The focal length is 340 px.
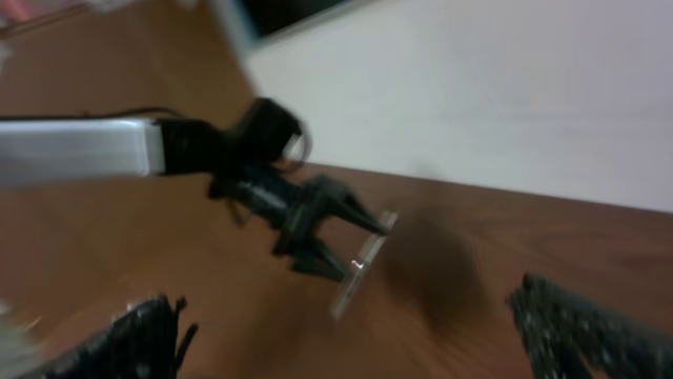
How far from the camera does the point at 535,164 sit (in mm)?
531

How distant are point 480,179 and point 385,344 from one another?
34.8 cm

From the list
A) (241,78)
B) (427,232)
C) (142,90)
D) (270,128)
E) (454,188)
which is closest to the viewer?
(270,128)

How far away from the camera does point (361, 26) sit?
0.621 m

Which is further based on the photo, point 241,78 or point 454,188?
point 241,78

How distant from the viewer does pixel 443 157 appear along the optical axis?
0.653m

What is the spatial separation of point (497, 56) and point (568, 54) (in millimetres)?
86

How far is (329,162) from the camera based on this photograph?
96.4 cm

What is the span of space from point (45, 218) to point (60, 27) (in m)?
0.417

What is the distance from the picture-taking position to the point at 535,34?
42.8 cm

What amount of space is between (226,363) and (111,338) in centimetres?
51.3

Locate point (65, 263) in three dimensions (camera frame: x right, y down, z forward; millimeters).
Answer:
(-637, 180, 804)

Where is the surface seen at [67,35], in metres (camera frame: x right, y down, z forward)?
(-0.566, -0.325, 0.720)

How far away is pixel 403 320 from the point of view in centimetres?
45.5

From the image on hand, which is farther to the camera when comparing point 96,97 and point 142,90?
point 142,90

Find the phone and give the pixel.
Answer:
(361,267)

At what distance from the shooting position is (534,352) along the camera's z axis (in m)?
0.079

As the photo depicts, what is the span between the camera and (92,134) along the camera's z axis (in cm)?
30.3
